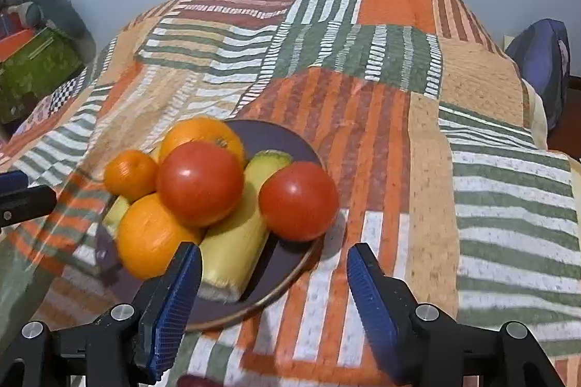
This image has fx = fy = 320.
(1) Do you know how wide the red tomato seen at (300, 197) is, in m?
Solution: The estimated width of the red tomato seen at (300, 197) is 0.044 meters.
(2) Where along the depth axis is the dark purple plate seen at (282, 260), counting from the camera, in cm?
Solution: Looking through the camera, the dark purple plate seen at (282, 260) is about 18.8 centimeters away.
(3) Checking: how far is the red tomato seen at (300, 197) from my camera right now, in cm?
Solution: The red tomato seen at (300, 197) appears at a camera distance of 16.8 centimeters.
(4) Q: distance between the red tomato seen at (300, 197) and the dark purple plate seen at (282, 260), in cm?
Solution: From the red tomato seen at (300, 197) to the dark purple plate seen at (282, 260) it is 4.5 centimeters.
